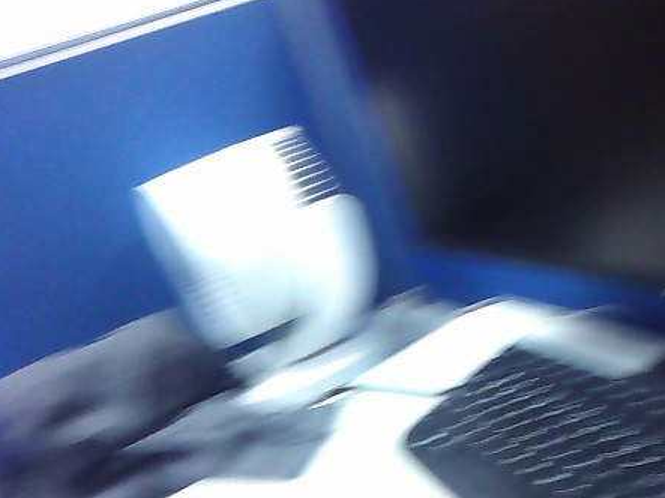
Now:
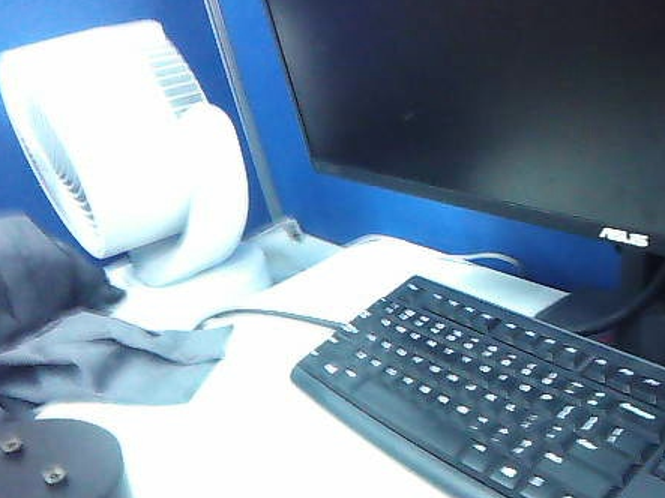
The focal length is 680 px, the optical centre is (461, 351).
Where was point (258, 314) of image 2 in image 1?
[365, 391]
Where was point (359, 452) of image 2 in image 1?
out of view
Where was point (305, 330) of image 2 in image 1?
[410, 402]
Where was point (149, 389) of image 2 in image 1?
[269, 466]
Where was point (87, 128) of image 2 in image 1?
[214, 233]
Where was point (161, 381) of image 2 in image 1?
[279, 458]
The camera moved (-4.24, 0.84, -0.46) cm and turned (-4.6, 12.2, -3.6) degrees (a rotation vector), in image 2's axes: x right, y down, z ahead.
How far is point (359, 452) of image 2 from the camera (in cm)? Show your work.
Same point in image 1: out of view, so can't triangulate
Depth ≈ 48.4 cm
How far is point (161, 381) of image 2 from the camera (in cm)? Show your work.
Same point in image 1: (279, 458)
Lens distortion: small
Corrected for the turn = (279, 458) rotated by (4.6, -12.2, 3.6) degrees = (109, 392)
Disparity in x = 109 - 161 = -52 px
Pixels from centre = 109 - 461 = -352 px
Depth = (focal length × move right - pixels from centre × move ahead) / disparity = (680 × (-4.24) - (-352) × (-0.46)) / (-52) = (-2883.2 - 161.92) / (-52) = -3045.12 / (-52) = 58.6 cm
